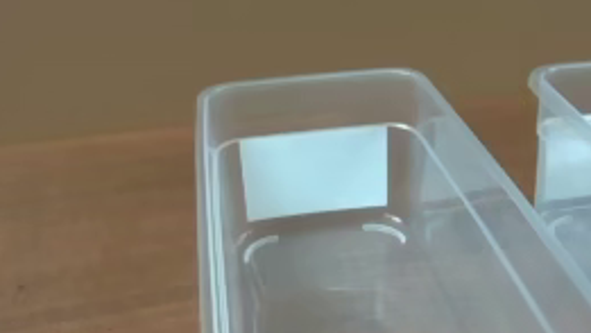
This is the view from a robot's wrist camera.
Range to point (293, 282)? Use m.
0.415m
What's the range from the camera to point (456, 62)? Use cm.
63.1cm
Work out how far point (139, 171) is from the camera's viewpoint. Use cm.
55.4cm
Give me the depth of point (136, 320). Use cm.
39.6cm
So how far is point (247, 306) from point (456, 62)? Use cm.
32.9cm
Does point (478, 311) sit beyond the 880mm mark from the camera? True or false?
False
